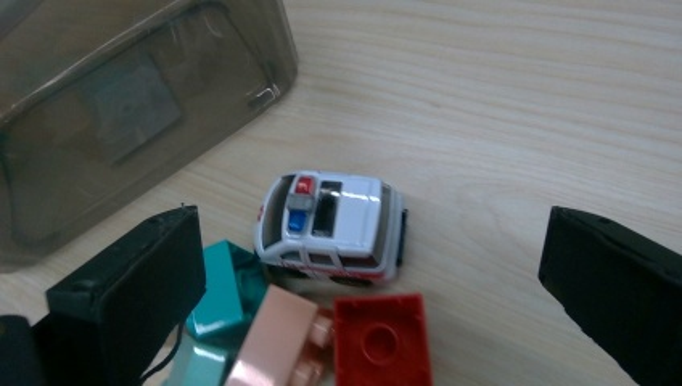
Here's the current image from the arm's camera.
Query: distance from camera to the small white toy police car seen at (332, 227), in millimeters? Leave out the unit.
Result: 121
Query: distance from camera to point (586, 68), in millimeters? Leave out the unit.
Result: 169
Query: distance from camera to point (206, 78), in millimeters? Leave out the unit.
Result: 211
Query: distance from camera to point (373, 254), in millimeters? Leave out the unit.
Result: 120
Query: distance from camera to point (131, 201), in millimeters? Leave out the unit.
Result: 188
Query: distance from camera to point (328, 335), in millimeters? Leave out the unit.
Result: 121
